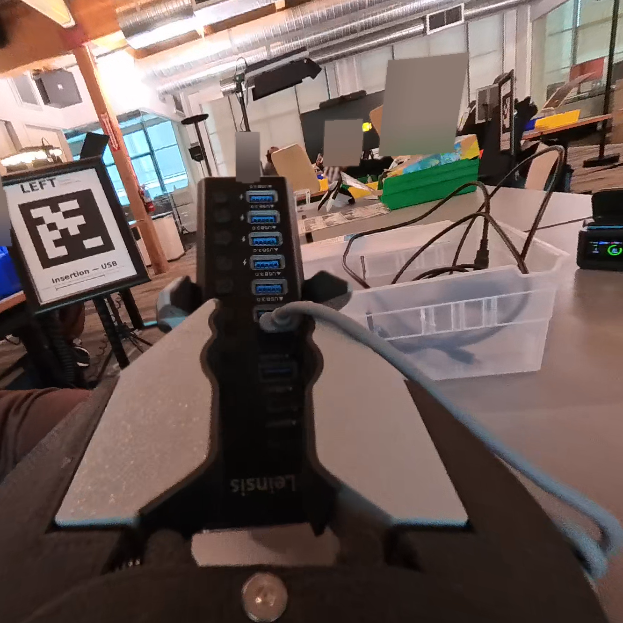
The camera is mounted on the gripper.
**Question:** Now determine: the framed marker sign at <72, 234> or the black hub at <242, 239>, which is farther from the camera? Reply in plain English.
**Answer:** Of the framed marker sign at <72, 234> and the black hub at <242, 239>, the more remote from the camera is the framed marker sign.

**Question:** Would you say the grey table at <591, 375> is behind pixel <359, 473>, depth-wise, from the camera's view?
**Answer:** yes

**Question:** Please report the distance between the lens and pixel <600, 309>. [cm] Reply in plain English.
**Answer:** The distance from the camera to pixel <600, 309> is 43.3 centimeters.

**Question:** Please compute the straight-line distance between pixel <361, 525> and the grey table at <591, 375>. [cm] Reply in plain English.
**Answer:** A straight line from pixel <361, 525> to the grey table at <591, 375> would be 34.2 centimeters long.

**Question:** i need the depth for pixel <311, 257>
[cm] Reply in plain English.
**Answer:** The range from the camera to pixel <311, 257> is 54.7 centimeters.

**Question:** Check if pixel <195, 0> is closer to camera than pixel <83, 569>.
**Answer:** no

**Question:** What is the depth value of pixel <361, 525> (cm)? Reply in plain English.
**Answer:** The camera's distance to pixel <361, 525> comes out to 6.5 centimeters.

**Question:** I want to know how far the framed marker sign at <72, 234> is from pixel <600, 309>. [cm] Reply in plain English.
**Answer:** Between the framed marker sign at <72, 234> and pixel <600, 309>, the distance is 89.1 centimeters.

